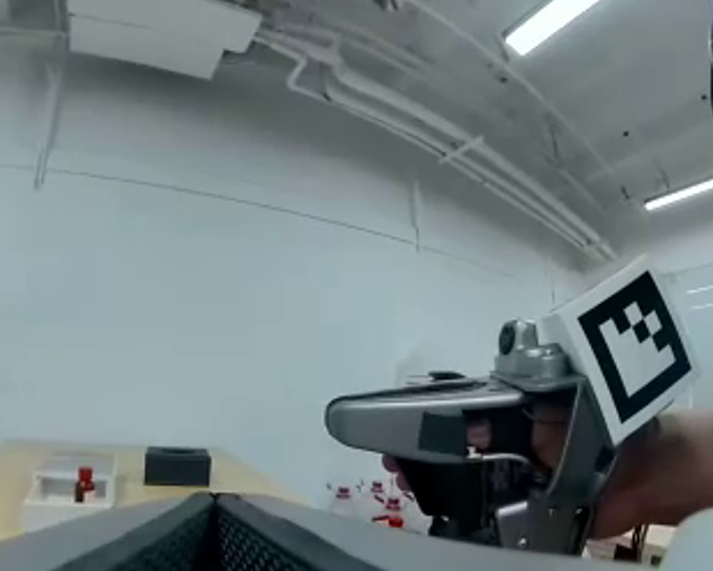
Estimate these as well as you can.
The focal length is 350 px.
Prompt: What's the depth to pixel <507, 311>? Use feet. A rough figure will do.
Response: 11 feet.

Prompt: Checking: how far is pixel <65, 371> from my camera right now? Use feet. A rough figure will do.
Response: 4 feet.

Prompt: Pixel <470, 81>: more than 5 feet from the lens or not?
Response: Yes.

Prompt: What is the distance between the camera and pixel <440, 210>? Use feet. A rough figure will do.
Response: 10 feet.

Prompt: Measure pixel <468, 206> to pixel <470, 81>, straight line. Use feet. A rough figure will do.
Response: 4 feet.

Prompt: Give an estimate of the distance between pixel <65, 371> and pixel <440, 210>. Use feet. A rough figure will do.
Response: 10 feet.

